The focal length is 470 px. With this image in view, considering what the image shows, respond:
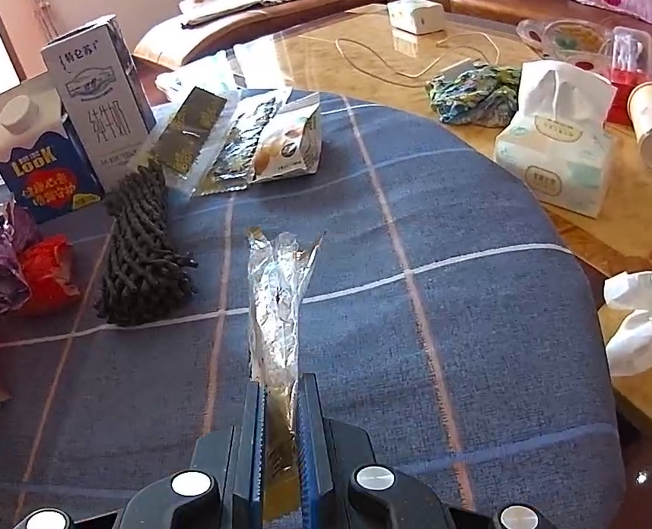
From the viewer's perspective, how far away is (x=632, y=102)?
540mm

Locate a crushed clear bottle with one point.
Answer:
[276,301]

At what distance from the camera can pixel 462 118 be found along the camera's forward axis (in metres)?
0.636

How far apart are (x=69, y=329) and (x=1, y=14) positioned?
3553 mm

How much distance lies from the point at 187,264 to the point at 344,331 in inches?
3.36

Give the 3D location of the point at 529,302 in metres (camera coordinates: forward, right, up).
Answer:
(0.181, 0.084, -0.015)

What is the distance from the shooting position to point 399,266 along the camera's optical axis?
8.47 inches

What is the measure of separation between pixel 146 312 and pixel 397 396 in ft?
0.431

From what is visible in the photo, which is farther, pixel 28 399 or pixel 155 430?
pixel 28 399

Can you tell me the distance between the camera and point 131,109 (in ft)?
1.008

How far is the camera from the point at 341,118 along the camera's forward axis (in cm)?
33.5

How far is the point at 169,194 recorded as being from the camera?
12.52 inches

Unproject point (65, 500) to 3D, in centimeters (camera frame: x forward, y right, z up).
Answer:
(15.2, -10.3, -9.7)

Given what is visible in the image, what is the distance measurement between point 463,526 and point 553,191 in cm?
46.0

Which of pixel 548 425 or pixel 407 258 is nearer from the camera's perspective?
pixel 548 425

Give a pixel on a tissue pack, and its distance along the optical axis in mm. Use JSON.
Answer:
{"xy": [554, 141], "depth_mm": 446}

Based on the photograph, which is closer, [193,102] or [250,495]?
[250,495]

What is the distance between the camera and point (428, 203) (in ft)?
0.794

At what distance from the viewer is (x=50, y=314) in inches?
9.61
